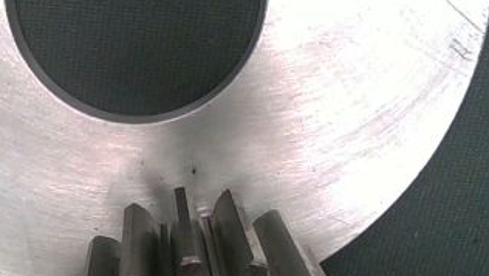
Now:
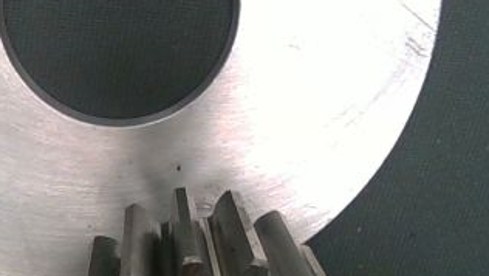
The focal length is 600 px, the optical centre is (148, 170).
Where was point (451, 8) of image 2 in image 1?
out of view
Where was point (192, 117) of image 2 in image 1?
[210, 116]
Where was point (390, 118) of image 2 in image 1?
[429, 127]
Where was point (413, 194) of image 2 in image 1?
[451, 211]
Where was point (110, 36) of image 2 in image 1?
[127, 26]
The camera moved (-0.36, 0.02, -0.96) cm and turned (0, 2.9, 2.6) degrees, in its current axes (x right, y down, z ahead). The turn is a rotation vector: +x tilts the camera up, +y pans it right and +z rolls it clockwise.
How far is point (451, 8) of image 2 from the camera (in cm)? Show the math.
In image 1: out of view, so can't triangulate
Depth by eye ~ 13.4 cm
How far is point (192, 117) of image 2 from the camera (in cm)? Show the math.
In image 1: (210, 116)
Lens distortion: small
Corrected for the turn = (210, 116) rotated by (0, -2.9, -2.6) degrees = (177, 114)
Parallax in x = 177 - 192 = -15 px
Pixels from centre = 177 - 148 = 29 px
Depth = (focal length * move right - pixels from centre * move ahead) / parallax = (600 * (-0.36) - 29 * (-0.96)) / (-15) = (-216 - (-27.84)) / (-15) = -188.16 / (-15) = 12.5 cm
